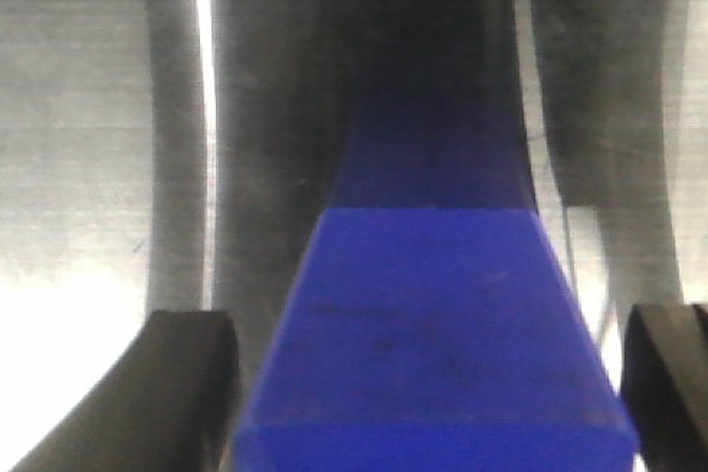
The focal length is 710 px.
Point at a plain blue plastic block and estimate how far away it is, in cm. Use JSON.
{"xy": [435, 395], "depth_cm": 8.5}
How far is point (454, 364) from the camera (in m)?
0.090
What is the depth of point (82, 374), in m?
0.155
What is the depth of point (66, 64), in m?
0.137
